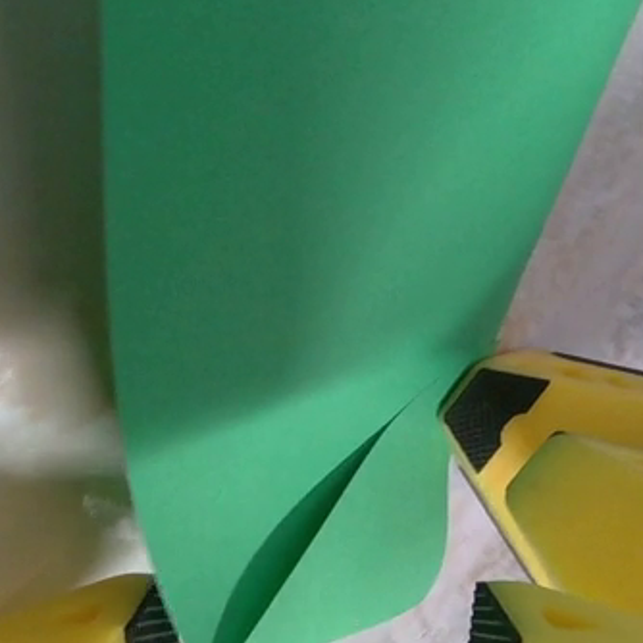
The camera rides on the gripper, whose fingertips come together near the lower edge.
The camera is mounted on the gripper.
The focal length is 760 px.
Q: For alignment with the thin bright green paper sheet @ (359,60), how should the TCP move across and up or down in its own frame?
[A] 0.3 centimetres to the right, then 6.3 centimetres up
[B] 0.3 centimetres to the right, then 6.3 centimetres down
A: A
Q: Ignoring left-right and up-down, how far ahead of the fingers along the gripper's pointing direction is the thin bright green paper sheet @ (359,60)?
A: 1.4 centimetres
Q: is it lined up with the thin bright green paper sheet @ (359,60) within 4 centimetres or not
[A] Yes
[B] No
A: B
